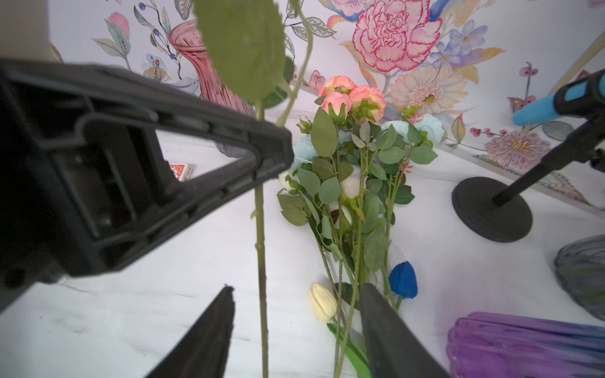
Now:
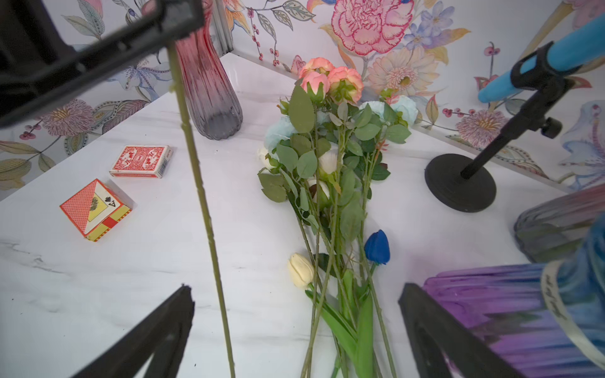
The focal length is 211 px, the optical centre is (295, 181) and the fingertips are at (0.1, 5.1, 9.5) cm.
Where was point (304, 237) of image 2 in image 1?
[325, 264]
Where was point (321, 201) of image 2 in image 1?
[344, 227]
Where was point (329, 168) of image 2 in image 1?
[352, 193]
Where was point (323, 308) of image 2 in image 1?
[347, 346]
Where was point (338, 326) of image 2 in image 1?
[362, 366]
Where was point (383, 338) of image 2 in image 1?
out of view
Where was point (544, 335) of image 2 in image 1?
out of view
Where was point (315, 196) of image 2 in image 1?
[337, 222]
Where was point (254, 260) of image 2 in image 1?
[274, 287]
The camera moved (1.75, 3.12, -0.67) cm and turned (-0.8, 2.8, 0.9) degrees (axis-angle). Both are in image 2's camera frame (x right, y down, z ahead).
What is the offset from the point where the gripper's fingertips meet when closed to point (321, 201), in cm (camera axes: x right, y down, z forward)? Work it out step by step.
In image 1: (344, 227)
Lens distortion: small, but non-square pixels can throw off triangulation
Depth ≈ 33.4 cm
Right of the camera ≈ 4.2 cm
Down from the camera ≈ 3.0 cm
From the fingertips = (right, down, depth) - fingertips = (4.2, 3.0, 33.4) - (0.1, 5.1, 9.5) = (4.1, -2.1, 23.9) cm
Between the fingers? no
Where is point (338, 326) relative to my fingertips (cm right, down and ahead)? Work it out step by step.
In image 1: (362, 366)
Lens distortion: small
With the camera's turn undone = (362, 366) rotated by (0.8, -2.8, -0.9) degrees = (353, 357)
Shift in y = 357 - 326 = 31 px
Pixels from centre = 357 - 181 = 176 px
Depth = (focal length × move down - pixels from centre × move ahead) / shift = (211 × 3.12 - 176 × (-0.67)) / 31 = (658.32 - (-117.92)) / 31 = 776.24 / 31 = 25.0 cm
Right of the camera ≈ 5.1 cm
Down from the camera ≈ 16.0 cm
From the fingertips = (right, down, depth) - fingertips = (5.1, 16.0, 25.0) - (0.1, 5.1, 9.5) = (5.0, 10.9, 15.5) cm
Between the fingers? no
